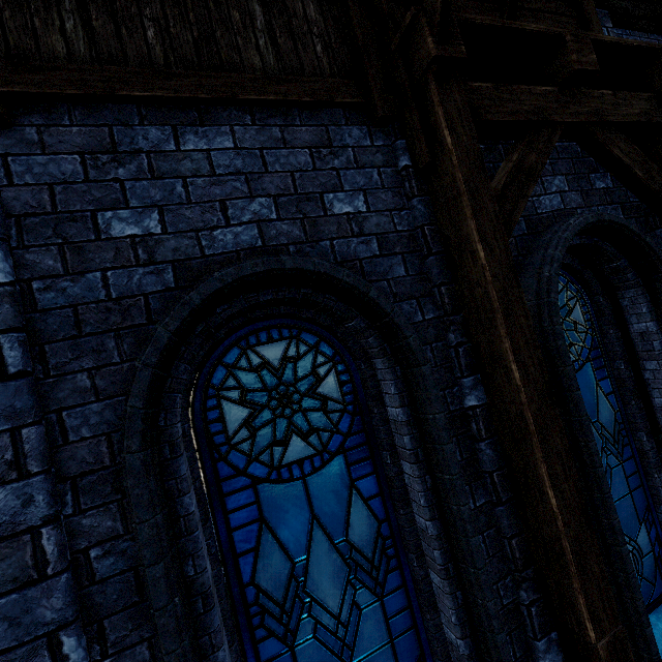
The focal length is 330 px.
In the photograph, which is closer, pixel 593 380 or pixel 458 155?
pixel 458 155

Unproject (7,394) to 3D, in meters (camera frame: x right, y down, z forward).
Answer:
(-1.60, 0.31, 1.63)

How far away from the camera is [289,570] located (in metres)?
2.36

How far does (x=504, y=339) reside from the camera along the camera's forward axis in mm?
2252

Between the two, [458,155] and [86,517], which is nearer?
[86,517]

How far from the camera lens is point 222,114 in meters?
2.27

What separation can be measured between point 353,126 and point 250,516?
3.01m

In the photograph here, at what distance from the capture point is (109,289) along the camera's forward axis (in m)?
1.90

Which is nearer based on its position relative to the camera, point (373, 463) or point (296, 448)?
point (296, 448)

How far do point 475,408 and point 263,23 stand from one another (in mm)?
3251

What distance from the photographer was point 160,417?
1834 millimetres

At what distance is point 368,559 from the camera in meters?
2.55

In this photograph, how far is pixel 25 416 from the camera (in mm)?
1643

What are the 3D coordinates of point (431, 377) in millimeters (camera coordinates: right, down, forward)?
(662, 302, 2174)

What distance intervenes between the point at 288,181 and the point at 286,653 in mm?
3278

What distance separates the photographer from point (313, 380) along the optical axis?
2.61 meters

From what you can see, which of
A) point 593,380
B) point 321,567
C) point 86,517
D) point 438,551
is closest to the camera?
point 86,517

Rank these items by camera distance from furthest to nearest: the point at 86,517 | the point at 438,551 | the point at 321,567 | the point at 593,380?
the point at 593,380
the point at 321,567
the point at 438,551
the point at 86,517

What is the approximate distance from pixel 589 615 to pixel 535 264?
250 centimetres

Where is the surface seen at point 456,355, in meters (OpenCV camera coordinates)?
(0.96, 0.19, 2.53)

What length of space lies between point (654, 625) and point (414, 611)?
272cm

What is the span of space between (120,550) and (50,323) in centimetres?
127

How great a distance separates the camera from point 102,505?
1745 mm
